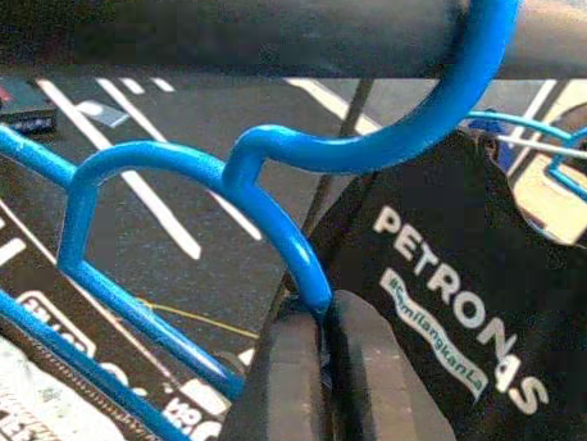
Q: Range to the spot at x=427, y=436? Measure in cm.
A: 6.5 cm
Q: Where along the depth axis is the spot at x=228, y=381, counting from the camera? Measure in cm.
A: 12.4 cm
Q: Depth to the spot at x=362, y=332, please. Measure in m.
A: 0.084 m
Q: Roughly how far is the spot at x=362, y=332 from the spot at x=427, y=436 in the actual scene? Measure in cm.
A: 2.1 cm
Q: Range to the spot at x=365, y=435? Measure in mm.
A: 64 mm
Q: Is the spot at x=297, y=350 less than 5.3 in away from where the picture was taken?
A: yes
